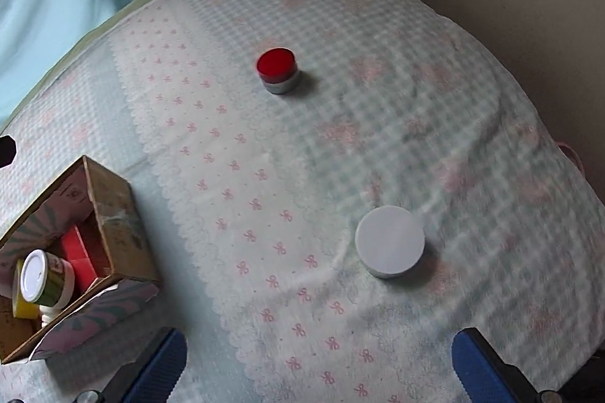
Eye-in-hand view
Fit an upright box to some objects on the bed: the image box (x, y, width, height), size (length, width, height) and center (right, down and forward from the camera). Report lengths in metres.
- red-lidded jar: [256, 48, 44, 46]; [0.055, 0.050, 0.045]; [-0.032, -0.175, 0.406] m

